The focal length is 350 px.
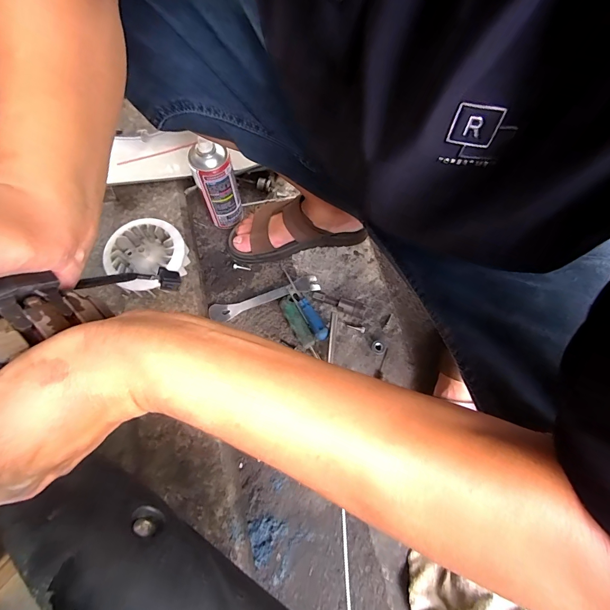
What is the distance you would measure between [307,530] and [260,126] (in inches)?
20.62

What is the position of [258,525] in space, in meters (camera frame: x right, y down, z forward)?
(-0.066, 0.310, 0.487)

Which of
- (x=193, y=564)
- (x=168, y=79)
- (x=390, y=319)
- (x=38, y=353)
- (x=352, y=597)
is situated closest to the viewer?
(x=38, y=353)

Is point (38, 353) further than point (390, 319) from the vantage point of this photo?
No

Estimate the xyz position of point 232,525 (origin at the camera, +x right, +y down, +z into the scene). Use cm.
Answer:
(-9.3, 28.5, 44.8)

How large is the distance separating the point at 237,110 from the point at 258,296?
0.314 metres

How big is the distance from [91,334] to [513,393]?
263 millimetres

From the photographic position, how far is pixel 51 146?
0.579 feet

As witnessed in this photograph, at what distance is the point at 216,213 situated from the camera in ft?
2.027

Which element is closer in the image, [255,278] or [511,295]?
[511,295]

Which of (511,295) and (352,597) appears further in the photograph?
(352,597)

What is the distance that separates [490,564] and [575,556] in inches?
1.23

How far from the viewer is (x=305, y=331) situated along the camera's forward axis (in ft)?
1.901

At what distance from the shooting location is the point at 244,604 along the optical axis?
7.76 inches

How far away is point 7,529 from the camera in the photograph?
193mm

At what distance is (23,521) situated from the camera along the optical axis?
0.195 m

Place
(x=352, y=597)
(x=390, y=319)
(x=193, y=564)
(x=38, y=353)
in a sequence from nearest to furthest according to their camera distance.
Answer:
1. (x=38, y=353)
2. (x=193, y=564)
3. (x=352, y=597)
4. (x=390, y=319)

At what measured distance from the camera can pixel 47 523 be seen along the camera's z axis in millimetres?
193

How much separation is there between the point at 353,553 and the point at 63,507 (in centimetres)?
41.6

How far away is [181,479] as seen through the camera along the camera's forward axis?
0.462 meters

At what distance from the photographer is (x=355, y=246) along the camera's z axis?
65.2 centimetres

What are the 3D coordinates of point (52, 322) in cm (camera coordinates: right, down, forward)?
(-11.4, 0.8, 15.7)

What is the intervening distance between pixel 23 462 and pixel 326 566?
472 millimetres
